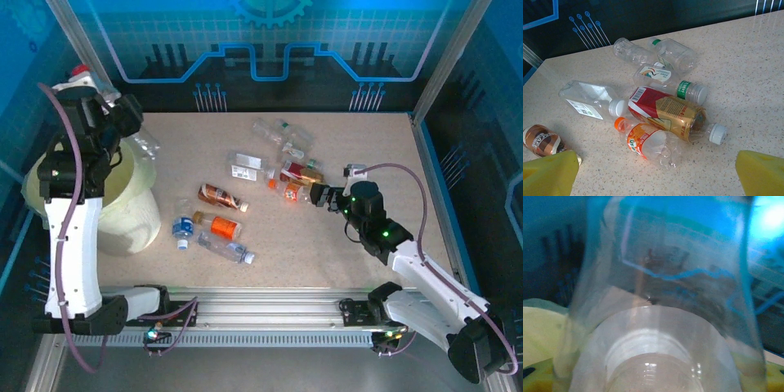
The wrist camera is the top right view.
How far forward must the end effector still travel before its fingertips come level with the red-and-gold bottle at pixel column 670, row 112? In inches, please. Close to 6.4 inches.
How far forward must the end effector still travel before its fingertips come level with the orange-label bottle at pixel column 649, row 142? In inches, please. Close to 5.0 inches.
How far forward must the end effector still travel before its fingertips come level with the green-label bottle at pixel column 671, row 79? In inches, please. Close to 9.5 inches.
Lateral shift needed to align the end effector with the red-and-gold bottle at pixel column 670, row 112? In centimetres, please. Roughly 2.5 centimetres right for the red-and-gold bottle at pixel column 670, row 112.
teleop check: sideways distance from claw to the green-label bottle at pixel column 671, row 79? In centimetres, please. 3.4 centimetres right, approximately.
